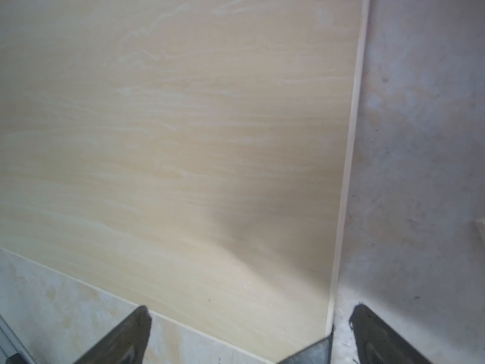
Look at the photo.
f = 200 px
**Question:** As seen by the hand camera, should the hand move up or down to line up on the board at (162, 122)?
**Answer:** up

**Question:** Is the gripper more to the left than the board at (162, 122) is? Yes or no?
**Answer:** no

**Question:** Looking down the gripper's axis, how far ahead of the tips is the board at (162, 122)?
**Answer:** 0.095 m

